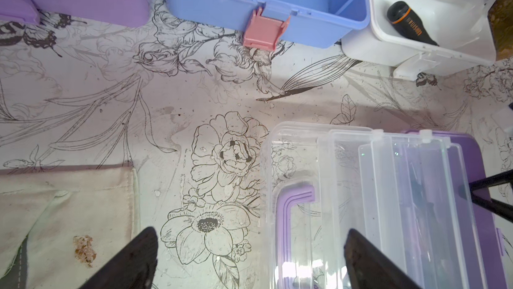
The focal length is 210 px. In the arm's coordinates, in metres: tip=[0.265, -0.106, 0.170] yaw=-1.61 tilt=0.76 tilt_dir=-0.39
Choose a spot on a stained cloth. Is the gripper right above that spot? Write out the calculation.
Stained cloth: pixel (45, 223)
Spot straight below the gripper: (211, 201)
Error right in the picture ≈ -0.154 m
Error up in the picture ≈ -0.012 m
Picture right, in the arm's axes = (cos(yaw), sin(yaw)) = (cos(-1.61), sin(-1.61)) = (-0.039, -0.999)
Picture up, in the arm's axes = (-sin(yaw), cos(yaw)) = (0.999, -0.039)
Move = error right * picture right + error up * picture up = -0.154 * (-0.039, -0.999) + (-0.012) * (0.999, -0.039) = (-0.006, 0.154) m
Target = tip + move = (0.265, -0.106) + (-0.006, 0.154) = (0.259, 0.048) m
Length of the move = sqrt((-0.006)^2 + 0.154^2) = 0.154 m
Lined up (within 0.02 m)? 0.154 >= 0.02, so no
